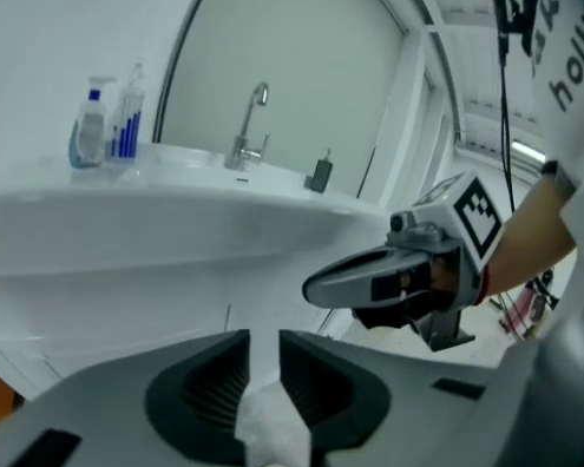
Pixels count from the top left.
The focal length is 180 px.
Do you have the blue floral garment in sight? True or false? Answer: false
Who's farther from the camera here, the spot at pixel (385, 177) or the faucet? Answer: the spot at pixel (385, 177)
